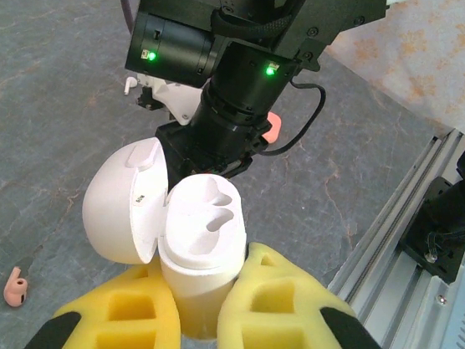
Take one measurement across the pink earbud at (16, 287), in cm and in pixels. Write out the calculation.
Physical size ≈ 1.7 cm
Opposite edges: (7, 283), (26, 292)
Size in pixels = √((26 - 7)² + (292 - 283)²) = 21 px
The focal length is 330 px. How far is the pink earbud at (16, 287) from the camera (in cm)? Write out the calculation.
Depth = focal length · physical size / size in pixels = 330 · 1.7 / 21 = 26.7 cm
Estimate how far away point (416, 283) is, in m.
0.391
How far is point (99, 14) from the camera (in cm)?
58.8
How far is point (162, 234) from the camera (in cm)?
7.7
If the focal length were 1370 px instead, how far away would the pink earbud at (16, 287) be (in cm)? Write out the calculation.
Depth = focal length · physical size / size in pixels = 1370 · 1.7 / 21 = 110.9 cm
